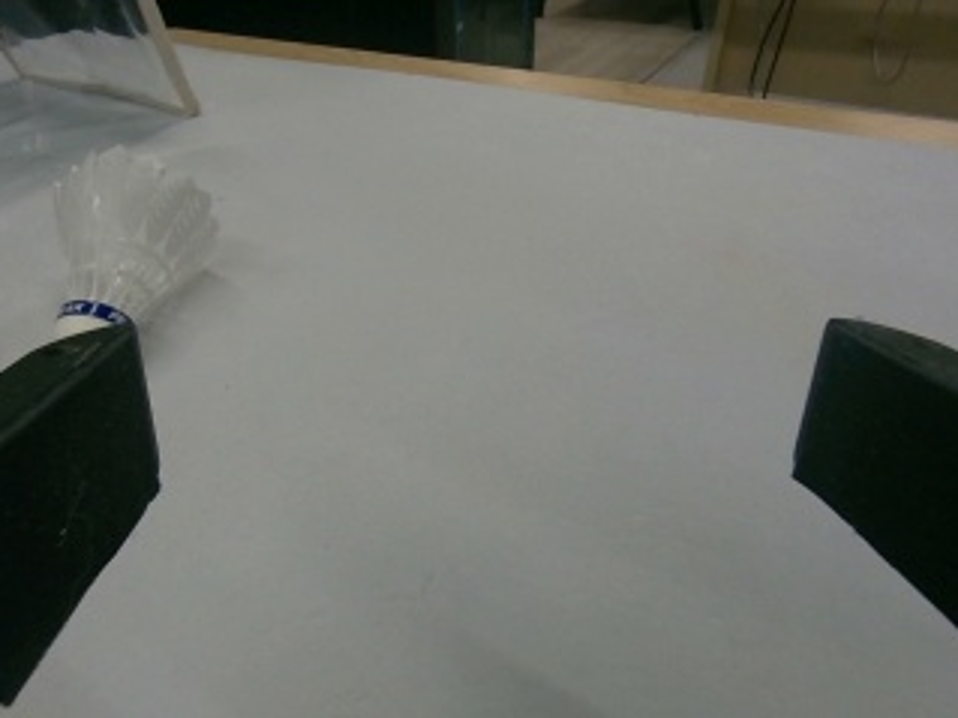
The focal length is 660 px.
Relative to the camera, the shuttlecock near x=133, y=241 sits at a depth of 24 centimeters.
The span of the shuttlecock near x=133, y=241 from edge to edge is 6 centimeters.
